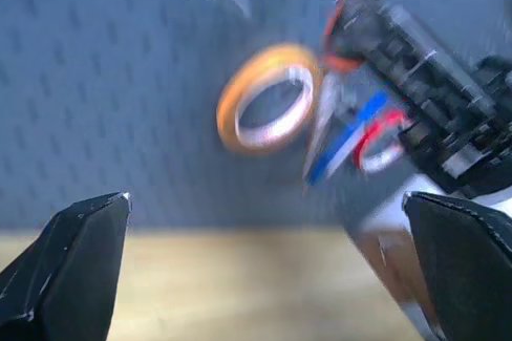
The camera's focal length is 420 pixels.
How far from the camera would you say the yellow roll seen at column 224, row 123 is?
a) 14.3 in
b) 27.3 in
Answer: a) 14.3 in
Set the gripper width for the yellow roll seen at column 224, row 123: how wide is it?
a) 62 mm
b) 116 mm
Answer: b) 116 mm
